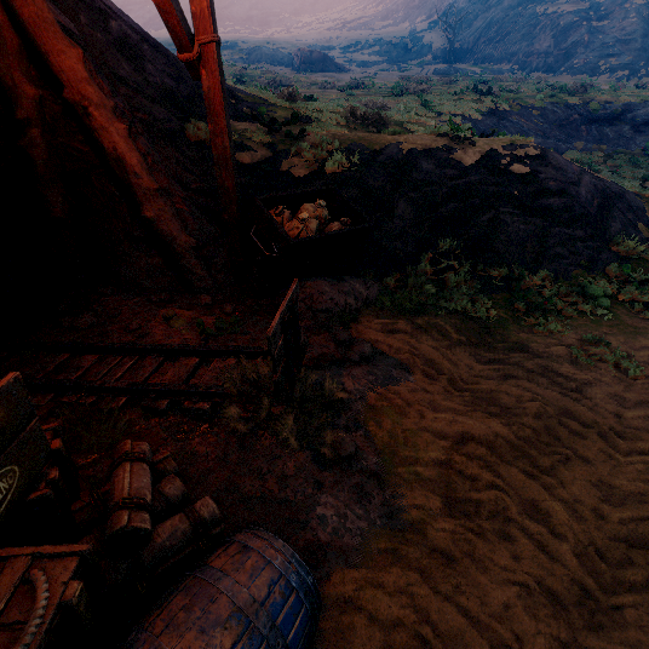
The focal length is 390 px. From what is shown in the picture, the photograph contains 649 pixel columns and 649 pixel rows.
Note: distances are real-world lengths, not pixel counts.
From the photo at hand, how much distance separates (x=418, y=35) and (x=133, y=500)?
7237cm

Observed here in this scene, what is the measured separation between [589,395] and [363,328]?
2531 mm

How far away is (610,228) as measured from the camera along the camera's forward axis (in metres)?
8.03

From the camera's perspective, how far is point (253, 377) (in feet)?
10.5

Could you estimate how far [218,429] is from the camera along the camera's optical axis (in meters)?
3.33

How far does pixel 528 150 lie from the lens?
27.5 ft

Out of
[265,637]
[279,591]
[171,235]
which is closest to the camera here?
[265,637]

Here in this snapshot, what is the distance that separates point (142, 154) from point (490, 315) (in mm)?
5546

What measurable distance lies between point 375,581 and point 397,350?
2889mm

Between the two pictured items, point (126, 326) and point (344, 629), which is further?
point (126, 326)

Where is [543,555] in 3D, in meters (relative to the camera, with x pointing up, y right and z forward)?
(-1.52, 1.43, 2.70)

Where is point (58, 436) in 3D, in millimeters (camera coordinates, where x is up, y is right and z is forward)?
(-763, -1825, 2562)

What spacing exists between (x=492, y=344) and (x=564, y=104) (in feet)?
70.8

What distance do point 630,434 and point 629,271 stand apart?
4.12 metres

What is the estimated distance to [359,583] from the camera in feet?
7.76

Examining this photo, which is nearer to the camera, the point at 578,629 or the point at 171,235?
the point at 578,629

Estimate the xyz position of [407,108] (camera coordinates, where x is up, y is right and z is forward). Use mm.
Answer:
(9668, 3637, 17293)

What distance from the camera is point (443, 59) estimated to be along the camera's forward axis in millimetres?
50821

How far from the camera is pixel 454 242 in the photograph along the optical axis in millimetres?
6606

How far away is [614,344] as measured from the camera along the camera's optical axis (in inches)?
204

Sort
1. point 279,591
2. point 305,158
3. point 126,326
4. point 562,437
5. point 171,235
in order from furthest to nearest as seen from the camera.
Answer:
point 305,158 > point 171,235 > point 126,326 > point 562,437 > point 279,591

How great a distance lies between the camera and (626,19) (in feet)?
128

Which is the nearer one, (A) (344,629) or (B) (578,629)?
(A) (344,629)
